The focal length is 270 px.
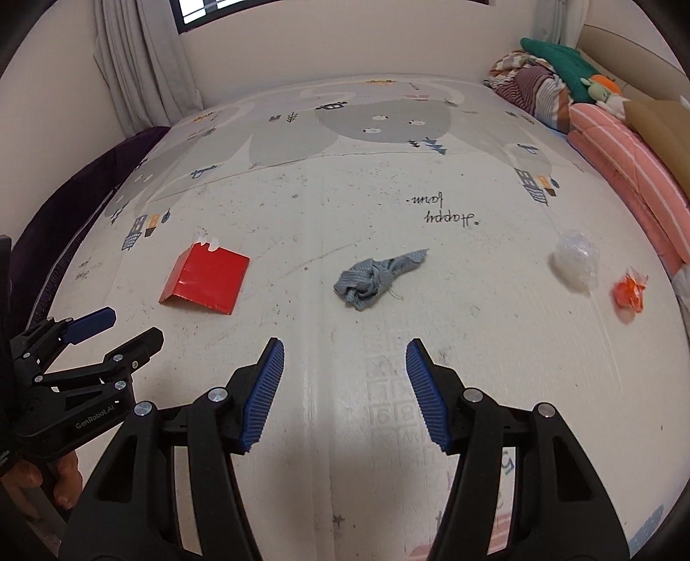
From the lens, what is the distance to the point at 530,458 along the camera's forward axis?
0.050 metres

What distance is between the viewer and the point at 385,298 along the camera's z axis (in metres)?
0.305

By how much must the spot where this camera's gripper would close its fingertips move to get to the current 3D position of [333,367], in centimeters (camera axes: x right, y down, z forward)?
(-1.3, 5.6, 13.5)

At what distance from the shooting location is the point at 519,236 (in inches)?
13.18

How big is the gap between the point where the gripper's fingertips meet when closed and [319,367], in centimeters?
14.9

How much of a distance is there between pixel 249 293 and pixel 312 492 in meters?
0.245

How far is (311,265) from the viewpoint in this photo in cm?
33.8

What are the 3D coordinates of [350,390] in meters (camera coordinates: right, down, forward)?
(0.006, 0.112, 0.249)

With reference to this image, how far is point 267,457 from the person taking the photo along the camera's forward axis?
0.694ft

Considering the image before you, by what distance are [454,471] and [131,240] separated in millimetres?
658

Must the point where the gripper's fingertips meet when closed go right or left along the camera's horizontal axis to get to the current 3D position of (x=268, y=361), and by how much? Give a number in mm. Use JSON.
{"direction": "left", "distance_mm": 31}

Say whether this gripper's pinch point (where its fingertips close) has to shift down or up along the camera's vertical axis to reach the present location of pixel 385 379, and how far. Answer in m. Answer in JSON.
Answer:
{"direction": "down", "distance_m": 0.066}

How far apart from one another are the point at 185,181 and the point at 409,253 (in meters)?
0.528

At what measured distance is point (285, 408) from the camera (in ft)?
0.790

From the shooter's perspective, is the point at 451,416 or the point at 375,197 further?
the point at 375,197

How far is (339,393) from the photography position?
0.248 meters

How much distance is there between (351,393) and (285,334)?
99 mm

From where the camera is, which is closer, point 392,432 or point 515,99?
point 392,432

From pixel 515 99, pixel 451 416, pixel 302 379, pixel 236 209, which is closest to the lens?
pixel 451 416

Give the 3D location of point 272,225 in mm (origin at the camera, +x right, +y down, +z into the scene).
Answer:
(-109, -79, 386)

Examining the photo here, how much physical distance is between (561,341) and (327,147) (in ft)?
1.735

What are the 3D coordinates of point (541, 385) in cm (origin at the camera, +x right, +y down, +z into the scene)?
(22.1, 12.1, 21.9)

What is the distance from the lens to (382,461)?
0.204 metres

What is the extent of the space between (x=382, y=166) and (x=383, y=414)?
38.6cm

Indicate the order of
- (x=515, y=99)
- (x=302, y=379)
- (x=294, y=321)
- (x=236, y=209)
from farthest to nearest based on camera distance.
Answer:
(x=515, y=99)
(x=236, y=209)
(x=294, y=321)
(x=302, y=379)

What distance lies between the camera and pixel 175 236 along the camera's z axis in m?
0.405
